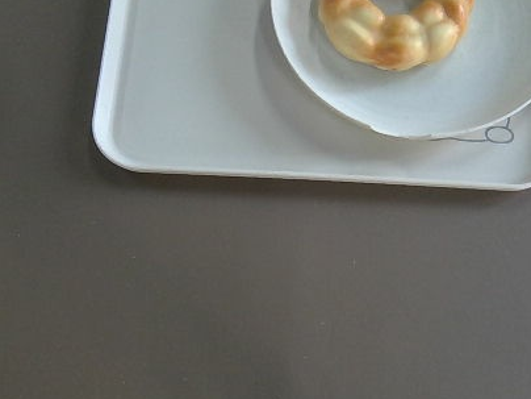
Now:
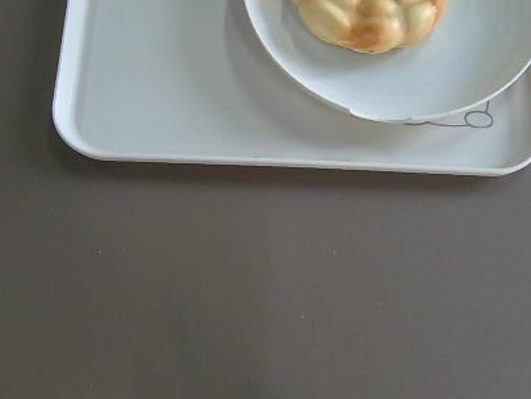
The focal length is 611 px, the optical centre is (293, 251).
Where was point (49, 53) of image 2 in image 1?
[90, 69]
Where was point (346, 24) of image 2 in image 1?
[370, 43]
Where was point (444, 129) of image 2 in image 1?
[465, 144]
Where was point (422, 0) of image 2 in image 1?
[445, 20]
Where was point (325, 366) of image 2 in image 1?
[342, 371]
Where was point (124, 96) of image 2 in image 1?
[159, 111]
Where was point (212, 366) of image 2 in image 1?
[235, 368]
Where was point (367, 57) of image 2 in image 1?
[390, 74]
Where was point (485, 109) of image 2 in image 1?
[506, 125]
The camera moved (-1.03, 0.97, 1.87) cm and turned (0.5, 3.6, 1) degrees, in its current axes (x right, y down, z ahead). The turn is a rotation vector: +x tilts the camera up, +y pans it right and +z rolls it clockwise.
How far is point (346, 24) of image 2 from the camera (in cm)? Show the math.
Same point in image 1: (370, 43)
Lens distortion: small
Corrected for the turn = (370, 43) rotated by (-0.5, -3.6, -1) degrees = (328, 49)
Shift in y = 49 - 24 = 25 px
Pixels from centre = 49 - 251 = -202 px
Depth = (focal length * move down - pixels from centre * move ahead) / shift = (611 * 0.97 - (-202) * 1.87) / 25 = (592.67 - (-377.74)) / 25 = 970.41 / 25 = 38.8 cm
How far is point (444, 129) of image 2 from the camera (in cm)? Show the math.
Same point in image 1: (465, 144)
Lens distortion: small
Corrected for the turn = (465, 144) rotated by (-0.5, -3.6, -1) degrees = (422, 148)
Shift in x = 422 - 444 = -22 px
Pixels from centre = 422 - 293 = 129 px
Depth = (focal length * move right - pixels from centre * move ahead) / shift = (611 * (-1.03) - 129 * 1.87) / (-22) = (-629.33 - 241.23) / (-22) = -870.56 / (-22) = 39.6 cm
